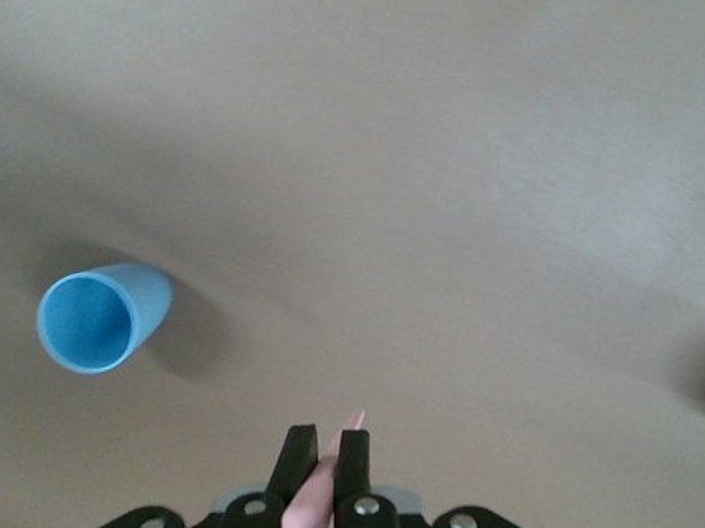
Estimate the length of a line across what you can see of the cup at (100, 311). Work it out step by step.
Physical size ≈ 10.6 cm
Edges: (54, 358), (146, 266)
Size in pixels = √((146 − 54)² + (358 − 266)²) = 130 px
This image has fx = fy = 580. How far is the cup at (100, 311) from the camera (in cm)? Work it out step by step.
Distance from the camera = focal length × physical size / size in pixels = 580 × 10.6 / 130 = 47.3 cm
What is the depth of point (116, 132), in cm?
52.1
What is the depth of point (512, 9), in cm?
48.7
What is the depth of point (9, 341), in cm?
55.8
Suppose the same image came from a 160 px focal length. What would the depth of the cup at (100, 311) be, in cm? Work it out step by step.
Distance from the camera = focal length × physical size / size in pixels = 160 × 10.6 / 130 = 13.0 cm
